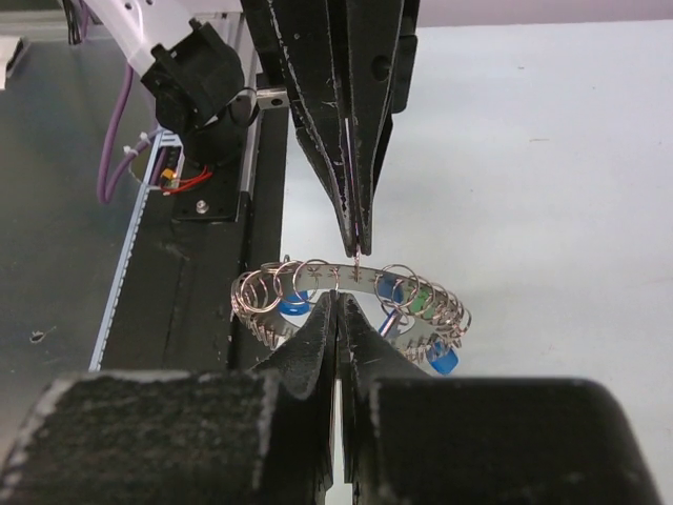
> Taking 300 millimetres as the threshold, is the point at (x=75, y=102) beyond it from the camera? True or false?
True
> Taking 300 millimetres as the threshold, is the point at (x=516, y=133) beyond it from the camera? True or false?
True
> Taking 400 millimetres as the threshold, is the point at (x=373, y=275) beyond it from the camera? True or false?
False
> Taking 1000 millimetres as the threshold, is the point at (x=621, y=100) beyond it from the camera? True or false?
False
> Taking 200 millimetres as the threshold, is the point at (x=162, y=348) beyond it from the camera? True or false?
True
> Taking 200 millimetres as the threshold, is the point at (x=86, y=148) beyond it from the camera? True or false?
True
